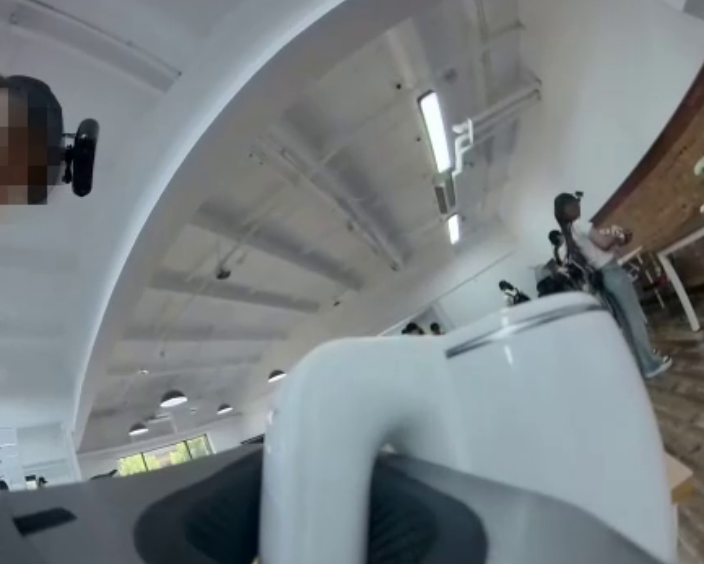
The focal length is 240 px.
the spot at pixel (384, 268) compared to the spot at pixel (249, 212), nearer	the spot at pixel (249, 212)
real distance the spot at pixel (272, 319) to the spot at pixel (124, 467)	21.8 ft
the spot at pixel (195, 402) vs the spot at pixel (109, 355) closest	the spot at pixel (109, 355)
the spot at pixel (272, 319) depth value	21.3 ft
depth to the spot at pixel (124, 467)	13.3 ft
